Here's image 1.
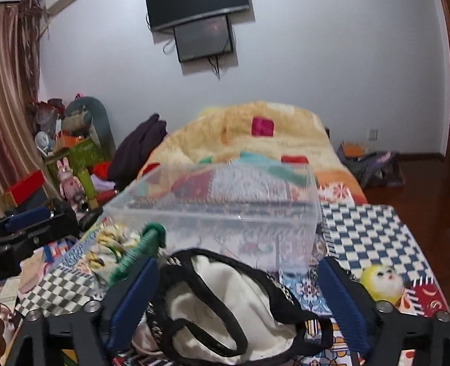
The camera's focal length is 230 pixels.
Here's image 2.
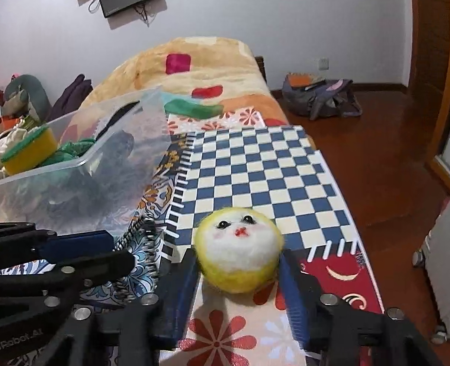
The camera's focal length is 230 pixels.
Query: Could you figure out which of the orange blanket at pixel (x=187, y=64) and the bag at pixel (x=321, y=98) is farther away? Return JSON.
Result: {"result": "bag"}
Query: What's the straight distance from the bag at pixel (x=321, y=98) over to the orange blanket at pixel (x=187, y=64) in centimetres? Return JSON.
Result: {"result_cm": 86.4}
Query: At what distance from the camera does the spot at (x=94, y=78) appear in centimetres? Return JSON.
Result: {"result_cm": 139.9}
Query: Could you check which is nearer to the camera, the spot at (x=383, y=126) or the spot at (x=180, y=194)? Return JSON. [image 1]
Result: {"result": "spot at (x=180, y=194)"}
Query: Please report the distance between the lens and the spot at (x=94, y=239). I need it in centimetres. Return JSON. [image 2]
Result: {"result_cm": 13.8}
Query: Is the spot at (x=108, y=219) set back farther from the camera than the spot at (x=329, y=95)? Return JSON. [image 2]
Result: {"result": false}
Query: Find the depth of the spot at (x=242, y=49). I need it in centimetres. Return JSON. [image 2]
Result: {"result_cm": 74.1}
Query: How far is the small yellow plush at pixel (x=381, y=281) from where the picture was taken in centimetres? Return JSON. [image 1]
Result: {"result_cm": 15.6}
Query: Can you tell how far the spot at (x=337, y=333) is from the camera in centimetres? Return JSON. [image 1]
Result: {"result_cm": 15.2}
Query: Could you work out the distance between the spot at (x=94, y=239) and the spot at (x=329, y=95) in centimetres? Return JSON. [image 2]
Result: {"result_cm": 137.3}
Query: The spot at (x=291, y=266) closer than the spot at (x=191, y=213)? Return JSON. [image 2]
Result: {"result": true}
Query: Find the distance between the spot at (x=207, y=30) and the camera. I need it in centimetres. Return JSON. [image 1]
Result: {"result_cm": 132.3}
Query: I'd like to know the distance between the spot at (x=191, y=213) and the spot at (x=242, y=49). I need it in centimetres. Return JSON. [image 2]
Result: {"result_cm": 76.9}
